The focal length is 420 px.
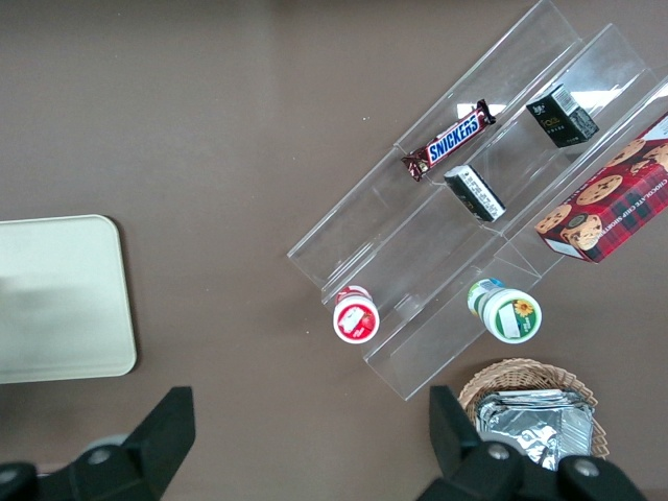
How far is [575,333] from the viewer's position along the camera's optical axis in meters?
0.64

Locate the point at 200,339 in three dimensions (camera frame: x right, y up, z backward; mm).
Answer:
(-219, -145, -650)

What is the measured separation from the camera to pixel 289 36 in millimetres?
590

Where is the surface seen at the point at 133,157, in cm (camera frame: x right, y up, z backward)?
(-30.5, 13.3, -61.3)

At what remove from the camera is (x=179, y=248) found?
632 millimetres

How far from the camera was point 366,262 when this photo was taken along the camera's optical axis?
2.052 ft

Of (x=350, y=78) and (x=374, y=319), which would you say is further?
(x=350, y=78)

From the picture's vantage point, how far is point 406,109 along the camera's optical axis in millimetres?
601

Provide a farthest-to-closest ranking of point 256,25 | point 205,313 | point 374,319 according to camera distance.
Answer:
point 205,313, point 256,25, point 374,319

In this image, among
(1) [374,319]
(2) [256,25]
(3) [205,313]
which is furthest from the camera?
(3) [205,313]

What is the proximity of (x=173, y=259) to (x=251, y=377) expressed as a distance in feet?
0.72

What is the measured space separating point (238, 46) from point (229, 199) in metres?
0.22

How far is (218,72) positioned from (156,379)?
0.48m

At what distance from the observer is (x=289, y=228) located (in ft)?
2.06

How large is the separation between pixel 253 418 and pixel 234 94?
0.50m

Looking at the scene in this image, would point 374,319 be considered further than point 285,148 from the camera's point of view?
No

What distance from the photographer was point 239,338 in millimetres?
648

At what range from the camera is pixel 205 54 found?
1.948ft

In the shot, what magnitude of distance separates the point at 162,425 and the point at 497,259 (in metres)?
0.51

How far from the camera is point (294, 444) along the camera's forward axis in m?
0.67

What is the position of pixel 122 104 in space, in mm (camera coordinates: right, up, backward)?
(-316, 207, -604)

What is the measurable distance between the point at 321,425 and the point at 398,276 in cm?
27.1
